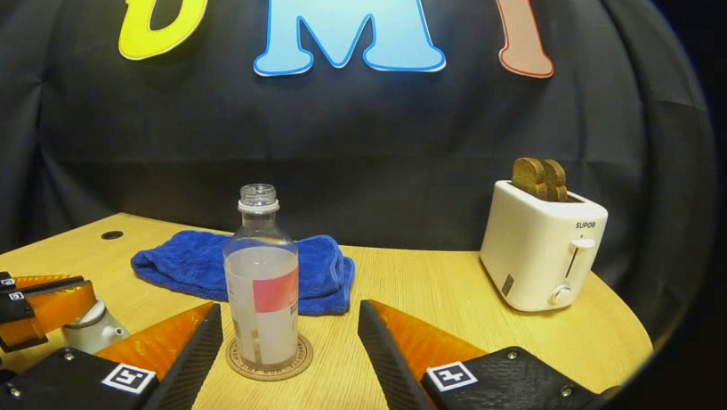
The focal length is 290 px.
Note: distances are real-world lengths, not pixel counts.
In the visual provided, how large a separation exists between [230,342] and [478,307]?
0.297 m

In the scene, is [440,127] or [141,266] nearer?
[141,266]

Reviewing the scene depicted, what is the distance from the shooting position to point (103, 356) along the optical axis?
0.057 meters

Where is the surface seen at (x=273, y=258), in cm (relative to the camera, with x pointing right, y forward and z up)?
(-5.7, 17.7, -4.1)

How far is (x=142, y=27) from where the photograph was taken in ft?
1.303

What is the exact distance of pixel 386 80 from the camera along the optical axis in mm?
449

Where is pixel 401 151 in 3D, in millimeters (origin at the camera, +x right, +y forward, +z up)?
(69, 483, 103)

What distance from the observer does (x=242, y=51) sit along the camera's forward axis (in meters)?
0.440

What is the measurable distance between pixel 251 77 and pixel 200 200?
31.8 centimetres

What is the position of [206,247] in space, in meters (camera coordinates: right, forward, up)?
(-0.243, 0.394, -0.081)

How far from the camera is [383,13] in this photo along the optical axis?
41.3 cm

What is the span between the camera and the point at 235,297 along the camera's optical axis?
0.583ft

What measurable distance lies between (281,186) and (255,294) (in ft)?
1.211

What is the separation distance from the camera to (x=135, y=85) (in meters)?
0.457

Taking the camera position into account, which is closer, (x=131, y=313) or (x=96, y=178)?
(x=131, y=313)

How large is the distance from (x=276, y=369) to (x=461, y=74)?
0.542 metres

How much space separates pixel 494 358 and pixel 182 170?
25.16 inches

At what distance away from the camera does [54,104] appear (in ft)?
1.377

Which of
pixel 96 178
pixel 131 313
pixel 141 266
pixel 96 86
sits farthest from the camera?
pixel 96 178

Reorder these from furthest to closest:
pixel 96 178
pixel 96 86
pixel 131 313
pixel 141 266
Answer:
1. pixel 96 178
2. pixel 96 86
3. pixel 141 266
4. pixel 131 313

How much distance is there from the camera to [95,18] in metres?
0.333

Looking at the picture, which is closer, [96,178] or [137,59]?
[137,59]

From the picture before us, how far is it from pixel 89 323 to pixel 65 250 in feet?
1.451
